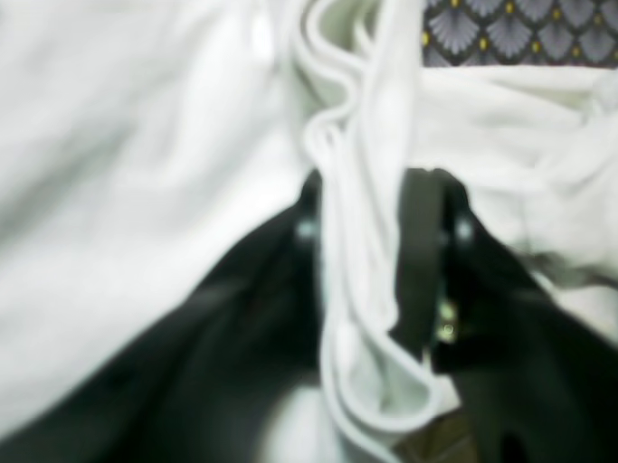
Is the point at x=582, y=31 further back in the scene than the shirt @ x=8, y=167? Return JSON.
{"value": true}
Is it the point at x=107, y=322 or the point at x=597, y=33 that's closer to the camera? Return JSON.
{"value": "point at x=107, y=322"}
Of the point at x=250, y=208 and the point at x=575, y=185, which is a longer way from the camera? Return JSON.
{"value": "point at x=575, y=185"}
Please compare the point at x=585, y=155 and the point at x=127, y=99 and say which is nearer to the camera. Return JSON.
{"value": "point at x=127, y=99"}
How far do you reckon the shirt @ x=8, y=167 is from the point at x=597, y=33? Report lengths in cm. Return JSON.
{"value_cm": 30.7}
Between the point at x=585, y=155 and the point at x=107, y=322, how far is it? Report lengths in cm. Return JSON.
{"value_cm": 22.5}
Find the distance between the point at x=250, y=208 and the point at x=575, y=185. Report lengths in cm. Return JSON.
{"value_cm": 15.8}
